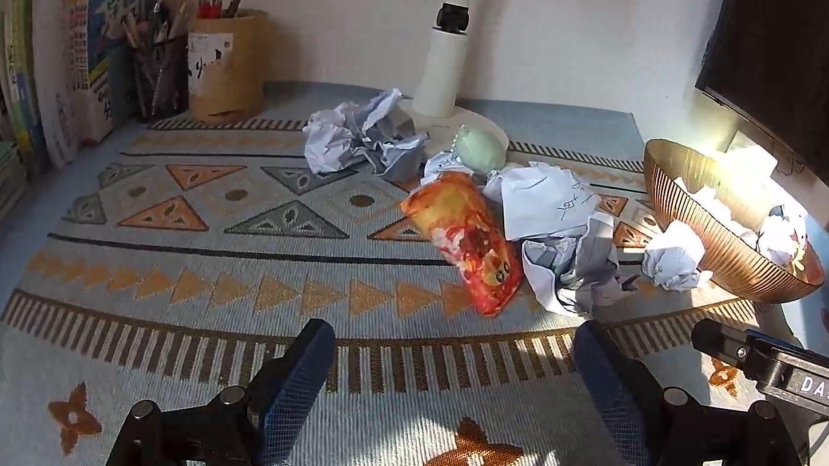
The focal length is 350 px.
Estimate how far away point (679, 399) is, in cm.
6.6
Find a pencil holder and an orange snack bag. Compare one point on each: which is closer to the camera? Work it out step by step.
Pencil holder: pixel (227, 49), depth ≈ 26.4 cm
Orange snack bag: pixel (447, 209), depth ≈ 18.1 cm
Compare the depths: 18.1 < 26.4
Closer to the camera: orange snack bag
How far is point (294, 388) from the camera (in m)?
0.080
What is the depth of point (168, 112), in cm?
30.3
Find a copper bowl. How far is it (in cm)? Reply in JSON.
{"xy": [742, 271], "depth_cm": 21.2}
